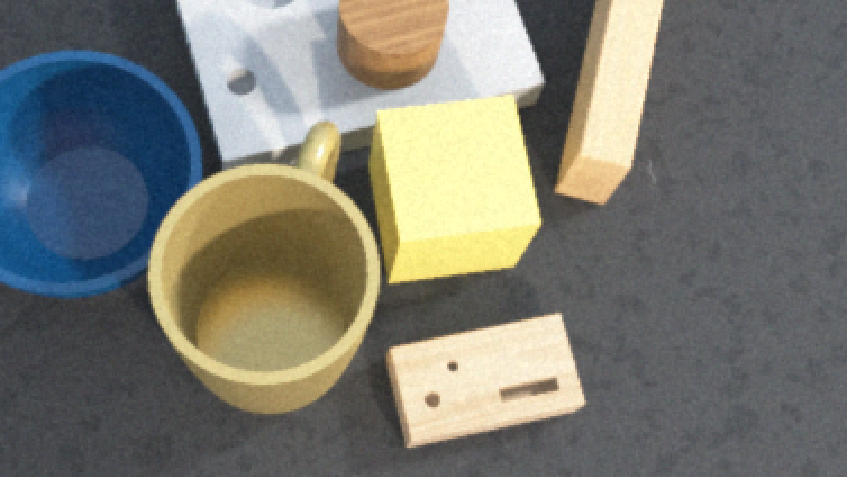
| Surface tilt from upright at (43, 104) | 31 deg |
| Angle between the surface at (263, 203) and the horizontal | 88 deg |
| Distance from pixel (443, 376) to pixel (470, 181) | 2.8 inches |
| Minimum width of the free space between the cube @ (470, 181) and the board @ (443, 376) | 1.0 inches |
